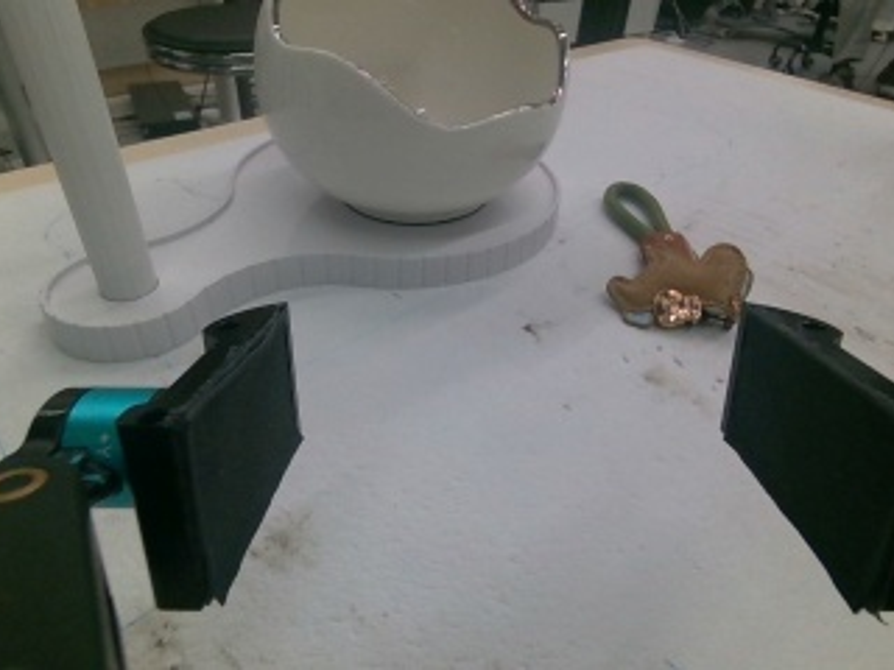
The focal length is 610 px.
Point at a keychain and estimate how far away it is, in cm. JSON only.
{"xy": [685, 288], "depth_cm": 25.2}
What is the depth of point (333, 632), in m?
0.15
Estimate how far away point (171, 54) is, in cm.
101.0
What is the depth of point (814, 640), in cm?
15.2
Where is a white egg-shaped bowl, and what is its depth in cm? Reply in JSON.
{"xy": [431, 135], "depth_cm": 22.3}
